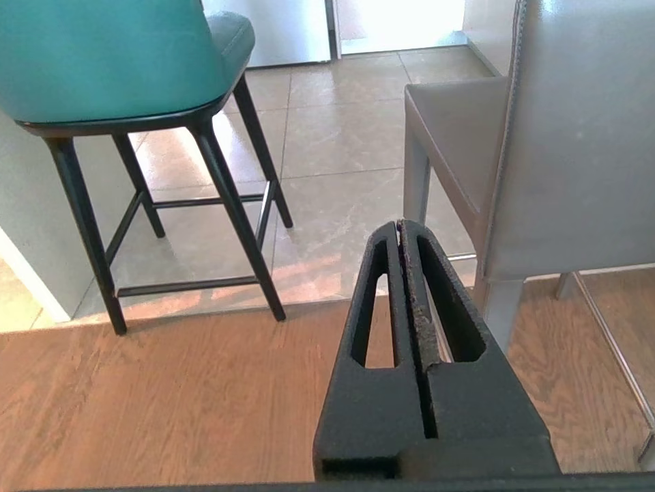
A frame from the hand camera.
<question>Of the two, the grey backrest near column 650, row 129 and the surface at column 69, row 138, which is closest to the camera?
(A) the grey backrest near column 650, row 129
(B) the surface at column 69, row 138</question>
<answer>A</answer>
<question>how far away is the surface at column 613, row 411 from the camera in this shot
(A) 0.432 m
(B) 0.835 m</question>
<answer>B</answer>
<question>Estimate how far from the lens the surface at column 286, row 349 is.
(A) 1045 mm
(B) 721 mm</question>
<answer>A</answer>
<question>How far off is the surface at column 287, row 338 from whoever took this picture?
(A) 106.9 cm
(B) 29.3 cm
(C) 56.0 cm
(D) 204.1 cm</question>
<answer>A</answer>
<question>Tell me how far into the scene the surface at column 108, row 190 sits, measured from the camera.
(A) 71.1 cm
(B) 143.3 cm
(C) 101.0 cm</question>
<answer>B</answer>
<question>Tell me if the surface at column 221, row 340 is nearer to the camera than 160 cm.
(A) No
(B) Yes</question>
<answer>B</answer>
